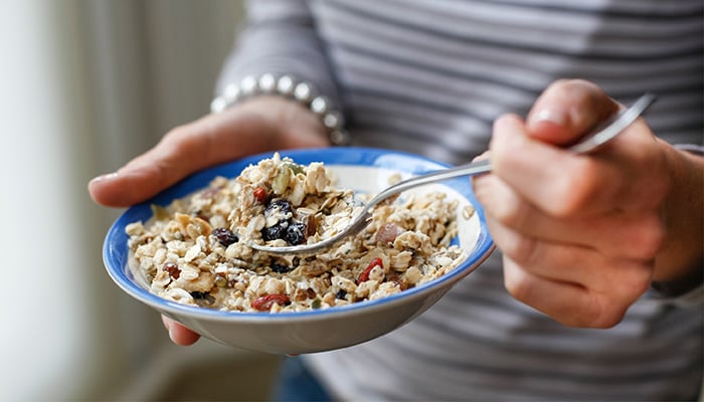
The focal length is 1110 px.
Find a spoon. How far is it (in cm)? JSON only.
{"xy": [458, 172], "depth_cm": 41.7}
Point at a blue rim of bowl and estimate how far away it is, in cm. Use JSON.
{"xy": [299, 156], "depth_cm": 54.6}
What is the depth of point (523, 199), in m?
0.40
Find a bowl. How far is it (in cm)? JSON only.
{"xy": [323, 319], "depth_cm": 41.5}
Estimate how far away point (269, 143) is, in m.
0.60
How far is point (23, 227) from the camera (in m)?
0.74
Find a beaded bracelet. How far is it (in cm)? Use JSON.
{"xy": [288, 92], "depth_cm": 65.2}
